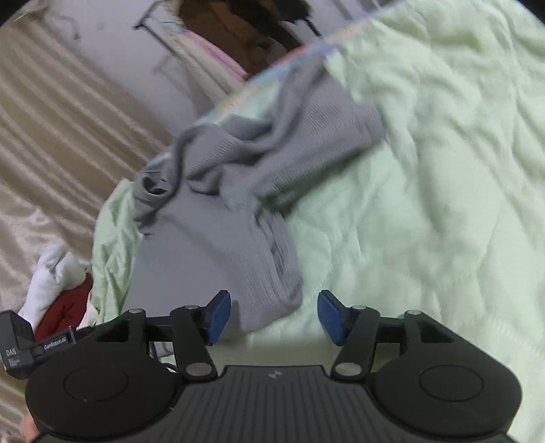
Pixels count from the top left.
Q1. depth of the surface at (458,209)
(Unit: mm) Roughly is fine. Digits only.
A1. 115

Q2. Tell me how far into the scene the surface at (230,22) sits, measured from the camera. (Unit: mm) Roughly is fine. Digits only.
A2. 673

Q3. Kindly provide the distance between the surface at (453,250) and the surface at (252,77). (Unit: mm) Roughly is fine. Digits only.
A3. 1027

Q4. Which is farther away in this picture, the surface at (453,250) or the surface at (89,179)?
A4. surface at (89,179)

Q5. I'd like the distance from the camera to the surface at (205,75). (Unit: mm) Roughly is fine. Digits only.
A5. 847

